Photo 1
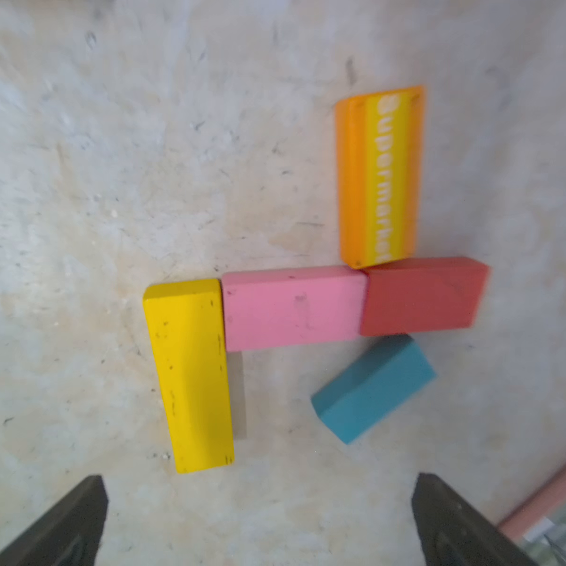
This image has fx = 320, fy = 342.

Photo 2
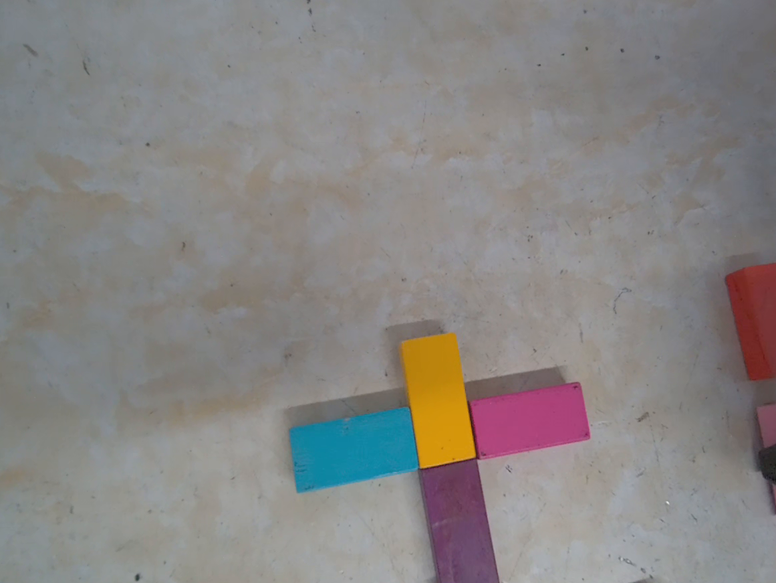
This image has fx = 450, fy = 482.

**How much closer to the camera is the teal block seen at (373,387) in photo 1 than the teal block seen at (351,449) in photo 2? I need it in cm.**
6.0 cm

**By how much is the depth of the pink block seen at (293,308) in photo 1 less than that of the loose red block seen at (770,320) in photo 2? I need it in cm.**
11.6 cm

